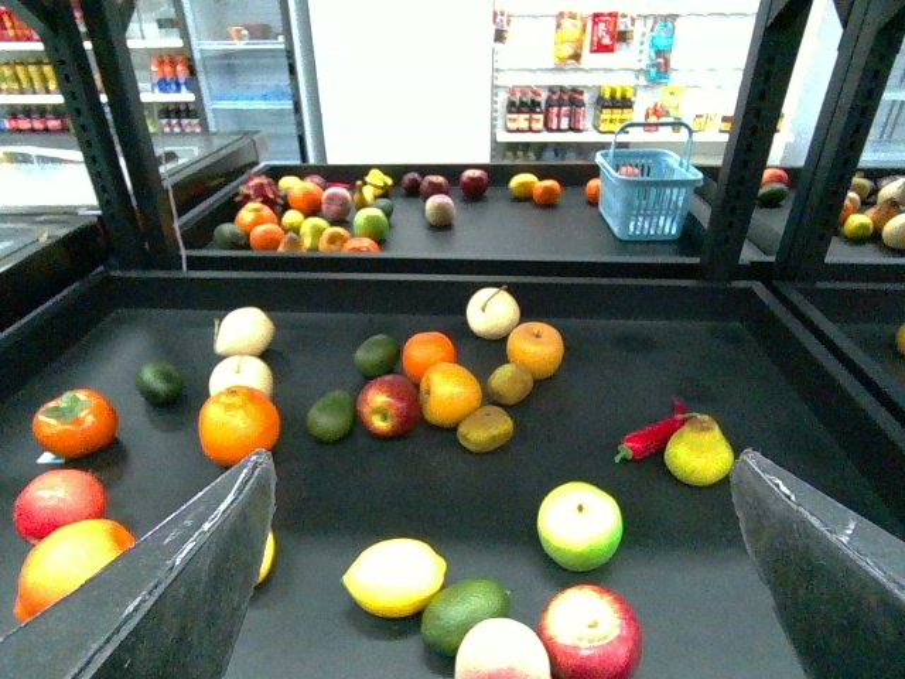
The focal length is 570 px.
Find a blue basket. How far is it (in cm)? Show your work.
Position in the image: (648, 191)
Edges: (601, 183), (702, 179)
Apparent size = √((702 − 601)² + (183 − 179)²) = 101 px
Physical size ≈ 24.8 cm
Depth = focal length × physical size / apparent size = 570 × 24.8 / 101 = 140.0 cm
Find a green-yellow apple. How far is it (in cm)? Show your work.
Position in the image: (580, 522)
Edges: (579, 481), (579, 572)
Apparent size = 572 − 481 = 91 px
Physical size ≈ 8.6 cm
Depth = focal length × physical size / apparent size = 570 × 8.6 / 91 = 53.9 cm
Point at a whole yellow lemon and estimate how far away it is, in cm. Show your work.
Position in the image: (396, 576)
Edges: (365, 609), (427, 543)
Apparent size = √((427 − 365)² + (609 − 543)²) = 91 px
Physical size ≈ 7.9 cm
Depth = focal length × physical size / apparent size = 570 × 7.9 / 91 = 49.5 cm
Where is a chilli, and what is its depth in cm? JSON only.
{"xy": [651, 437], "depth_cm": 69.6}
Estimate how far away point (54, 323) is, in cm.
90.0
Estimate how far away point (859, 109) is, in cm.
86.0
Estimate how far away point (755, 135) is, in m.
0.872
